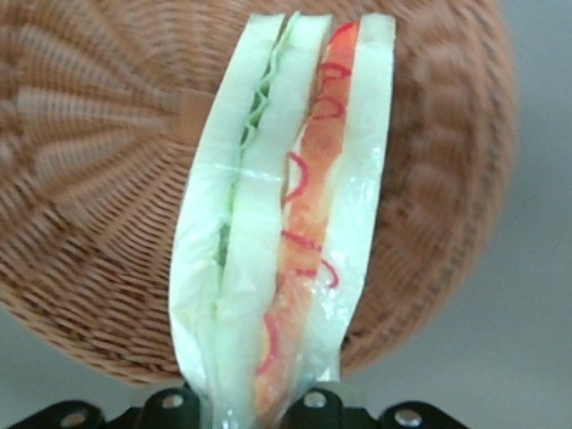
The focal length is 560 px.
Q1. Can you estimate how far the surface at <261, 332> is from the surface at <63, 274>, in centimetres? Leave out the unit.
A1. 23.3

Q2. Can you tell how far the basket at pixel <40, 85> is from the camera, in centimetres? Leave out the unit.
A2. 30.2

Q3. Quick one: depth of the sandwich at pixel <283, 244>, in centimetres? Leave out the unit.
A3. 13.0

